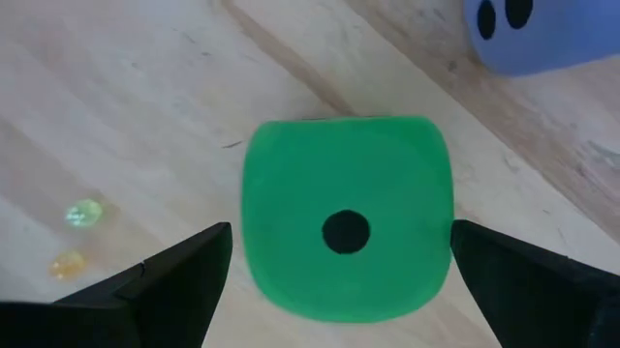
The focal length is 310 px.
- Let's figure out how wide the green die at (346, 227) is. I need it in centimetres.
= 7.6
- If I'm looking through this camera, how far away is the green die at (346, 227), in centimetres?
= 11.2
